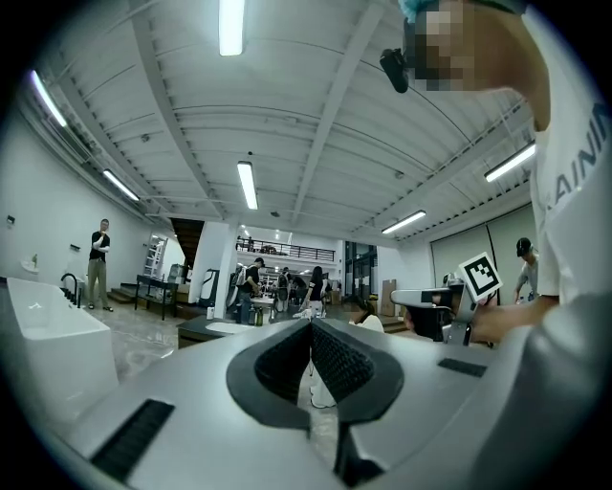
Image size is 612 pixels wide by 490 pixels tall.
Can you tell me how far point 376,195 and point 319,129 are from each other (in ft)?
5.493

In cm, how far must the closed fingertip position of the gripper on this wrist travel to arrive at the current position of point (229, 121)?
211.9

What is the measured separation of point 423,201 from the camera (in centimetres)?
237.4

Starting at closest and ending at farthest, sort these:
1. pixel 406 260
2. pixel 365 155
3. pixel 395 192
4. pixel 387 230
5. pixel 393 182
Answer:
1. pixel 365 155
2. pixel 393 182
3. pixel 395 192
4. pixel 387 230
5. pixel 406 260

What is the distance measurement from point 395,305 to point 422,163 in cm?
422.6

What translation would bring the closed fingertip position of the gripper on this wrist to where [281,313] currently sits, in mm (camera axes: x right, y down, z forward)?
(-790, 1922, 3976)

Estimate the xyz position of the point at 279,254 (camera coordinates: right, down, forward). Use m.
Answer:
(-1.261, 0.296, 6.431)

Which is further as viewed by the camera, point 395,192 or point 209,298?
point 209,298

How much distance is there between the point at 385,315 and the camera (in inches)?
171.49

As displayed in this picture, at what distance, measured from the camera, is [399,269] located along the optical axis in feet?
14.486

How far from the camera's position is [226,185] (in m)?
2.461

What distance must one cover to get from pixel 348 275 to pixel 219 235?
5379 millimetres

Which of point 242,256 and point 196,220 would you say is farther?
point 242,256

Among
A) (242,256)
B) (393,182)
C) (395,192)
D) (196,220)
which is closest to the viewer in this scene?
(393,182)

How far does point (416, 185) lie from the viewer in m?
2.006

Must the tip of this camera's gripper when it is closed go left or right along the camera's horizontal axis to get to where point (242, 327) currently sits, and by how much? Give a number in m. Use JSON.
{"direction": "left", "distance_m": 0.580}

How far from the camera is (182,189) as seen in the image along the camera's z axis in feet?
8.225

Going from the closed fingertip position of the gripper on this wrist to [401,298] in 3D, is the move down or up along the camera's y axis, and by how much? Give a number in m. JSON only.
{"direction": "down", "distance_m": 0.038}

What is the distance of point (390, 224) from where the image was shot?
3.458 meters

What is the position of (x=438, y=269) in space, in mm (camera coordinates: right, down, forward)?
(3639, 609, 3210)

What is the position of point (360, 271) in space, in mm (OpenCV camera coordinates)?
(2368, 1080, 6311)

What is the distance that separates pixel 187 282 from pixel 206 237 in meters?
1.628

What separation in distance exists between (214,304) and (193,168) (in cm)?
309.6

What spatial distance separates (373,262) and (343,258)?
4.251 ft

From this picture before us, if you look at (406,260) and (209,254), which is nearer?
(209,254)

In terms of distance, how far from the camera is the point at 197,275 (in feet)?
10.546

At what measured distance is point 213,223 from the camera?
12.134 ft
